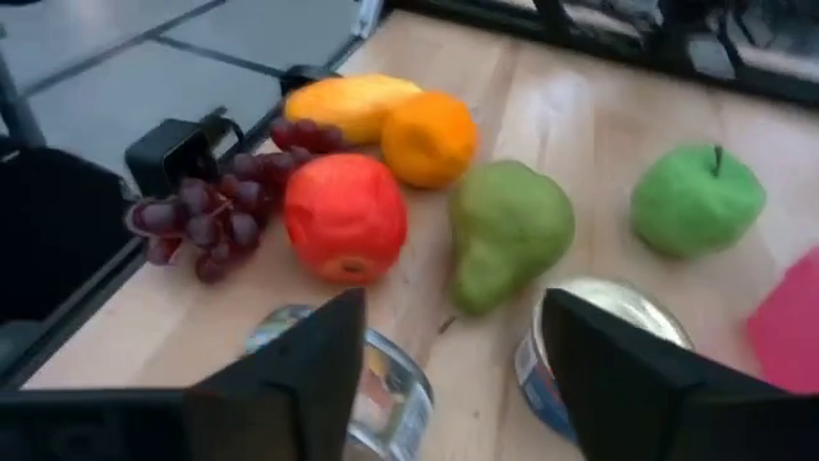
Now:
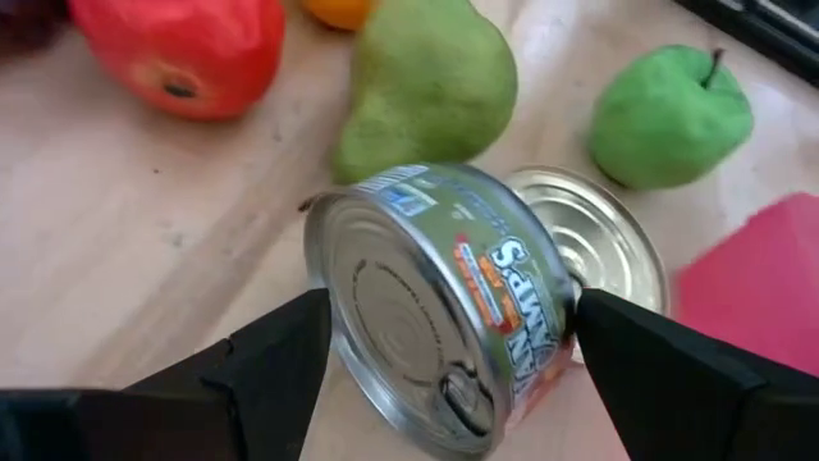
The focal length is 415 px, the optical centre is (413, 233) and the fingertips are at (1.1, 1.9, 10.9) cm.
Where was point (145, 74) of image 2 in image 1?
[333, 264]
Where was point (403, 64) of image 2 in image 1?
[495, 221]
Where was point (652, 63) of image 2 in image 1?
[669, 164]
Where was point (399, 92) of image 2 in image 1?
[496, 240]
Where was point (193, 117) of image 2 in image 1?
[359, 282]
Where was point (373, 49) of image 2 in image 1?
[471, 214]
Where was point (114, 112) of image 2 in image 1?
[302, 284]
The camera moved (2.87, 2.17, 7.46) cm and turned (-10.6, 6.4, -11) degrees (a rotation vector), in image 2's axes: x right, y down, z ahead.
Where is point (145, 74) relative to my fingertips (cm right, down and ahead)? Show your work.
In image 1: (333, 264)
Lens distortion: small
With the camera's turn undone = (333, 264) rotated by (10.6, -6.4, 11) degrees = (286, 166)
Disparity in x = 286 − 145 = 141 px
Pixels from centre = 286 − 413 = -127 px
Depth = (focal length × move right − pixels from centre × move ahead) / disparity = (415 × 2.87 − (-127) × 7.46) / 141 = (1191.05 − (-947.42)) / 141 = 2138.47 / 141 = 15.2 cm
Right of the camera ≈ -10.0 cm
Down from the camera ≈ -5.9 cm
Offset = (right, down, depth) − fingertips = (-10.0, -5.9, 15.2) − (1.1, 1.9, 10.9) = (-11.1, -7.8, 4.3) cm
Would the fingertips close on that exact spot? no
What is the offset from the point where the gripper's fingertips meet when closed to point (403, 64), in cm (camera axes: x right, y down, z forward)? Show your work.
In image 1: (495, 221)
Lens distortion: small
With the camera's turn undone = (495, 221) rotated by (10.6, -6.4, 11) degrees = (457, 156)
Disparity in y = 156 − 64 = 92 px
Pixels from centre = 156 − 233 = -77 px
Depth = (focal length × move down − pixels from centre × move ahead) / disparity = (415 × 2.17 − (-77) × 7.46) / 92 = (900.55 − (-574.42)) / 92 = 1474.97 / 92 = 16.0 cm
Right of the camera = (x − centre x) × depth / focal length = (403 − 413) × 16.0 / 415 = -0.4 cm
Down from the camera = (y − centre y) × depth / focal length = (64 − 233) × 16.0 / 415 = -6.5 cm
Offset = (right, down, depth) − fingertips = (-0.4, -6.5, 16.0) − (1.1, 1.9, 10.9) = (-1.5, -8.4, 5.1) cm
Would the fingertips close on that exact spot? no
